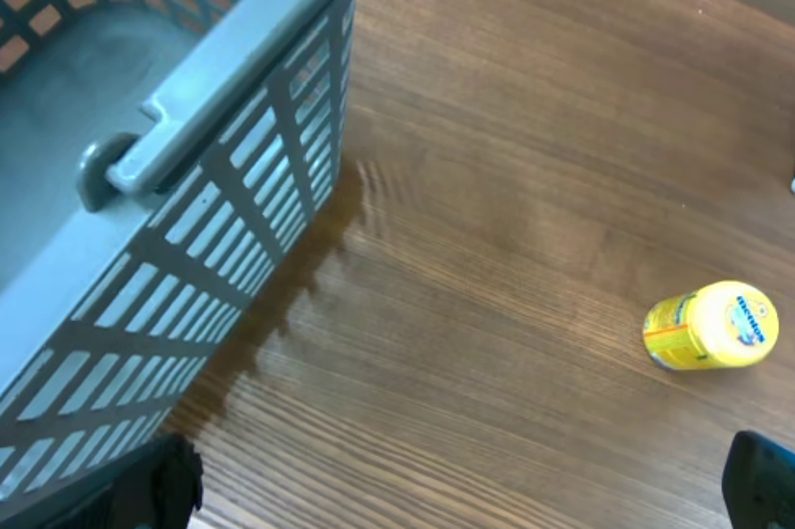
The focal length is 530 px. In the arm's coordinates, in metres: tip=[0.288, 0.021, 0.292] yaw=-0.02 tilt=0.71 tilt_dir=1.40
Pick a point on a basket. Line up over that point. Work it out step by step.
Basket: pixel (132, 231)
Where the gripper would land: (406, 417)
Offset right in the picture ≈ -0.078 m
Offset up in the picture ≈ 0.050 m
Picture right, in the arm's axes = (cos(yaw), sin(yaw)) = (cos(-0.02), sin(-0.02)) = (1.000, -0.020)
Picture up, in the arm's axes = (-sin(yaw), cos(yaw)) = (0.020, 1.000)
Move = offset right × picture right + offset up × picture up = -0.078 × (1.000, -0.020) + 0.050 × (0.020, 1.000) = (-0.077, 0.052) m
New position = tip + move = (0.288, 0.021) + (-0.077, 0.052) = (0.211, 0.073) m
Length of the move = √((-0.077)² + 0.052²) = 0.093 m
Already lined up (within 0.02 m)? 0.093 ≥ 0.02, so no
